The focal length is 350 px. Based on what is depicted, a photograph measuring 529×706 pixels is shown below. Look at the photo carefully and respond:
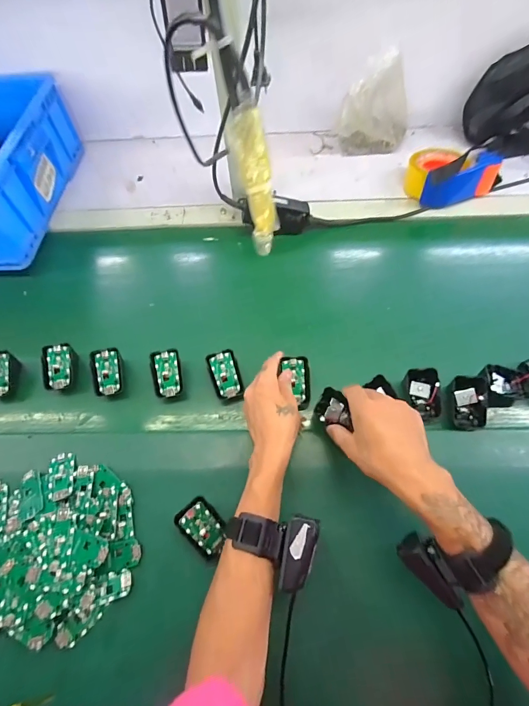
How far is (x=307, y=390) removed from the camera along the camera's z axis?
1.637ft

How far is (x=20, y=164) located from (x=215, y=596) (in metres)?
0.731

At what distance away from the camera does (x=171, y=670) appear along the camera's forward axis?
1.245ft

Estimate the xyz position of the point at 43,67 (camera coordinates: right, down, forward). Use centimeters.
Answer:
(-58.1, -75.1, 91.6)

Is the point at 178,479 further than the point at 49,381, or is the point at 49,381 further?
the point at 49,381

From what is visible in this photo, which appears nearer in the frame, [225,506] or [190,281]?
[225,506]

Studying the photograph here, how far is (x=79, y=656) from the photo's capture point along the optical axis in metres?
0.394

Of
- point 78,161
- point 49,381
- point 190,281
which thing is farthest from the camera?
point 78,161

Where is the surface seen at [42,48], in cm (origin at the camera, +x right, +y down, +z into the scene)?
(-56.8, -78.0, 89.4)

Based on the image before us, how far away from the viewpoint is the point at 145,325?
0.645m

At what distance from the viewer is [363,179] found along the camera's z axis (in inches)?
29.82

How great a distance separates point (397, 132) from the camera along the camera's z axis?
720 millimetres

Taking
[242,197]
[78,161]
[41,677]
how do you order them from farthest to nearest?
[78,161]
[242,197]
[41,677]

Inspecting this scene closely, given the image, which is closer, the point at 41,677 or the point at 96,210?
the point at 41,677

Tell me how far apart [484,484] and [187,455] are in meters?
0.409

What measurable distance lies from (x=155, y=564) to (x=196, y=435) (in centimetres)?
16.0

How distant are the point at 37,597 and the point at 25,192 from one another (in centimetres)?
63.4

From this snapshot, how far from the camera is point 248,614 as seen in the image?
33.3 centimetres

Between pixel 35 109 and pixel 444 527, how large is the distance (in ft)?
3.079

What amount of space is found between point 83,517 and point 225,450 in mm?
189

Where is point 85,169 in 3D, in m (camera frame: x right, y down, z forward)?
(-0.400, -0.411, 0.782)

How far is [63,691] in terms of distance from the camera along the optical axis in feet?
1.256

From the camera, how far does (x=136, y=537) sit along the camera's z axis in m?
0.436
